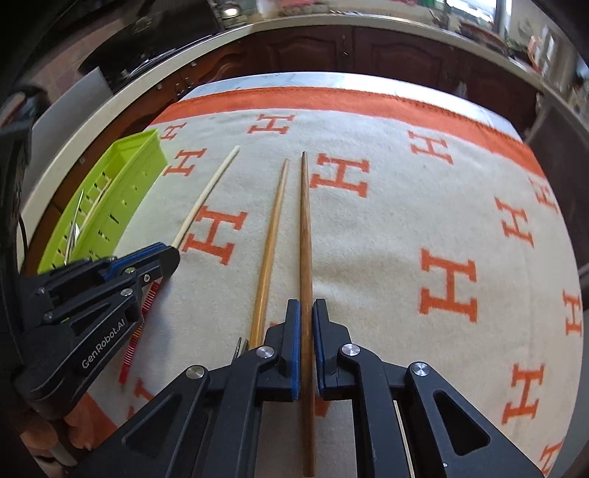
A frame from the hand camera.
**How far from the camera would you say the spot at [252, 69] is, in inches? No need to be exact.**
25 inches

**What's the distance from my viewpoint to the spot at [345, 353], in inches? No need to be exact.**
3 inches

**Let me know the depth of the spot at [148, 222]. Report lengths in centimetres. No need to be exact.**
18 centimetres

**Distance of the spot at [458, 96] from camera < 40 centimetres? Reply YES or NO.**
NO

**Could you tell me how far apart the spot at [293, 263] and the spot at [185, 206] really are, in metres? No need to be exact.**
0.12 metres

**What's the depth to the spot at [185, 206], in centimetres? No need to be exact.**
18 centimetres

